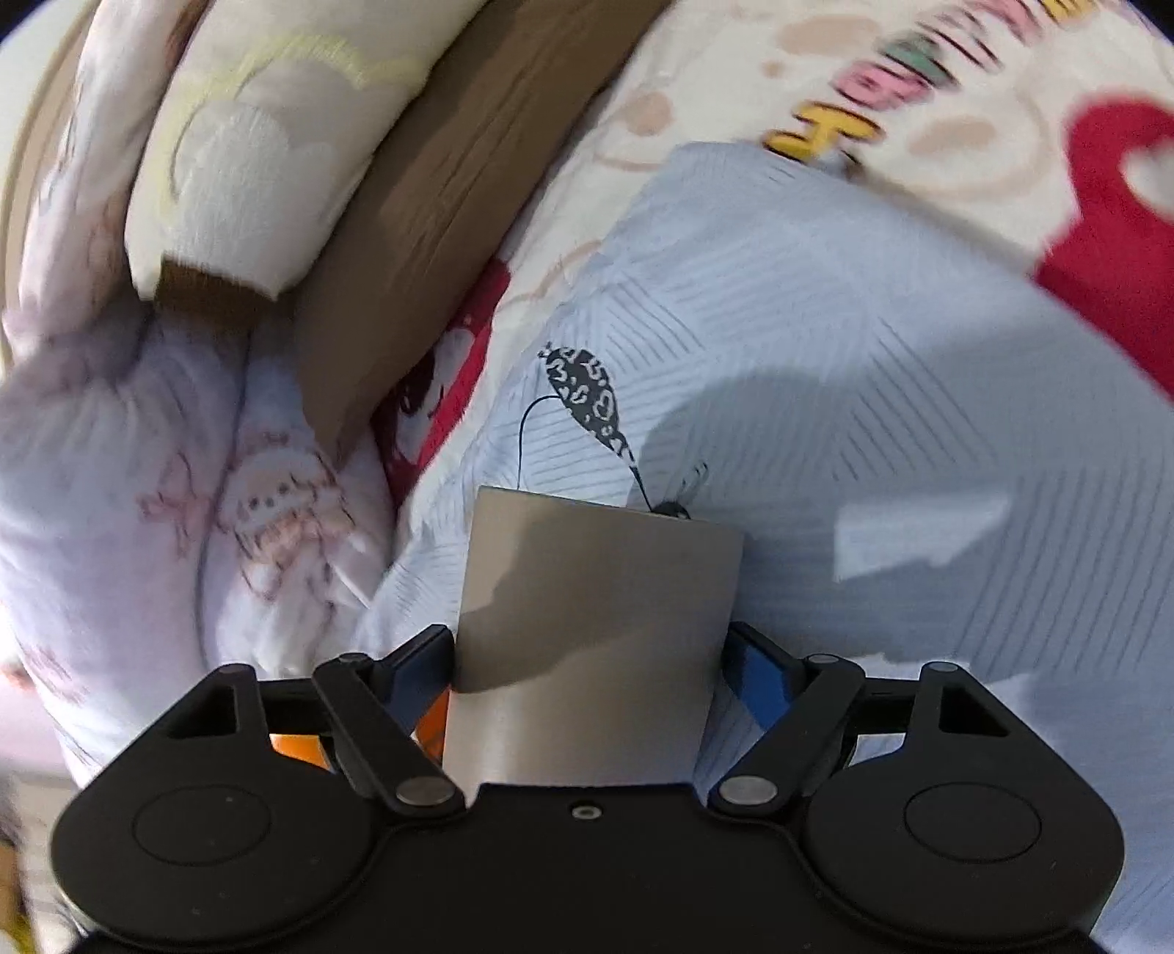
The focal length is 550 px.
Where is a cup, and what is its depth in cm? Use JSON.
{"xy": [595, 639], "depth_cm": 10.7}
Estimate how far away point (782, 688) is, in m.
0.10
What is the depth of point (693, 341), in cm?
18.1
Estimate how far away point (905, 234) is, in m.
0.12
